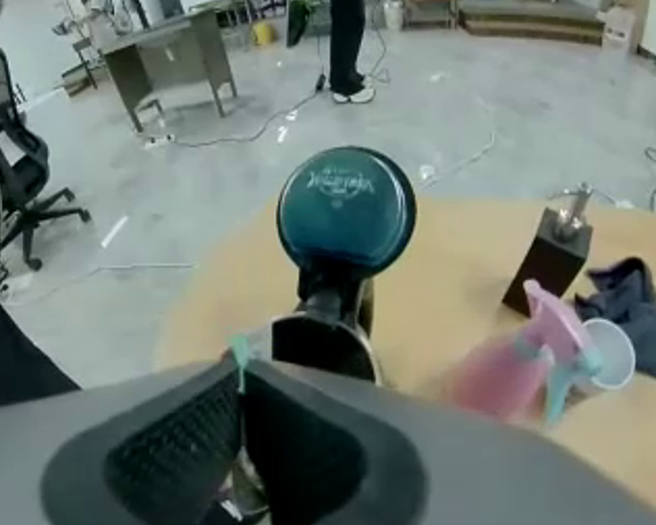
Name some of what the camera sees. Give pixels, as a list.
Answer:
- tea bag (237, 355)

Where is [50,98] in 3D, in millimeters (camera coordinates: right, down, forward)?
(-2092, -1231, 1599)

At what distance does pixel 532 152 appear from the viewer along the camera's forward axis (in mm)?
1395

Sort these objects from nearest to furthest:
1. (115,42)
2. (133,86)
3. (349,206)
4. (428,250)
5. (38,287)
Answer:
(349,206) → (428,250) → (38,287) → (115,42) → (133,86)

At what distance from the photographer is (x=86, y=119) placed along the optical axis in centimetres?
254.4

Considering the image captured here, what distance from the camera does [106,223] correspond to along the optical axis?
1.361 m

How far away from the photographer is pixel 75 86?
3.532 metres

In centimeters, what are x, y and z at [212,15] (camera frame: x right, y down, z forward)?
(-71.2, -167.4, 162.7)

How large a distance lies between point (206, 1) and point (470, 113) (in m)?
3.666

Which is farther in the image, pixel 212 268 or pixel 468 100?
pixel 468 100

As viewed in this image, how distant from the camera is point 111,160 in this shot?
180.3 cm

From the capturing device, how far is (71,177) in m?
1.732

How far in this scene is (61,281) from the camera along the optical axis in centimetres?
111.5

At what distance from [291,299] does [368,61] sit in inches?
105.40

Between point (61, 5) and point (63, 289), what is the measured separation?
540.7cm

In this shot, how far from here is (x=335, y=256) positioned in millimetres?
190

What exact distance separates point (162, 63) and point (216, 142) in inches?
35.68

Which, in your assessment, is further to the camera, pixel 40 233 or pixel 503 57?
pixel 503 57
